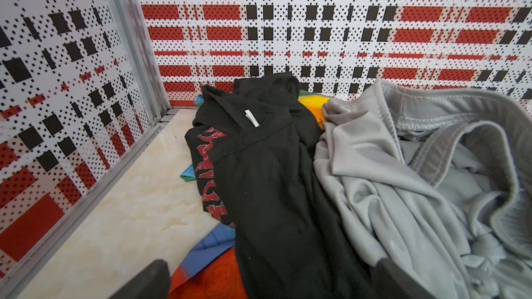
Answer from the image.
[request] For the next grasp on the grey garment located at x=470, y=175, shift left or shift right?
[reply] Right.
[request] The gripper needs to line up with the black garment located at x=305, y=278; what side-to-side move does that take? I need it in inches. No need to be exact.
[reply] 1 in to the right.
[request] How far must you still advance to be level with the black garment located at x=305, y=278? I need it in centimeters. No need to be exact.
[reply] About 4 cm.
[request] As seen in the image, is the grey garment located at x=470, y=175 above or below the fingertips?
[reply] Above.
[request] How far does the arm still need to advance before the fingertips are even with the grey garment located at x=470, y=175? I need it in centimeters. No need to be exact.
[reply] About 9 cm.
